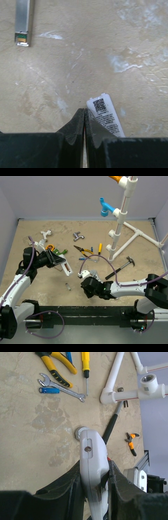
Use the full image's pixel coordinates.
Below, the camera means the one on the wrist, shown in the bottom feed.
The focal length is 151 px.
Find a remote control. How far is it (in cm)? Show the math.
Location: (93, 453)
Edge pixels: (80, 474), (108, 472)
Apparent size = √((108 − 80)² + (474 − 472)²) = 28 px
True size ≈ 2.0 cm
Distance = focal length × true size ÷ apparent size = 151 × 2.0 ÷ 28 = 10.8 cm
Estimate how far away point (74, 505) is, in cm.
9.2
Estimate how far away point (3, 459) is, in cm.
22.6
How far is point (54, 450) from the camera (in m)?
0.308
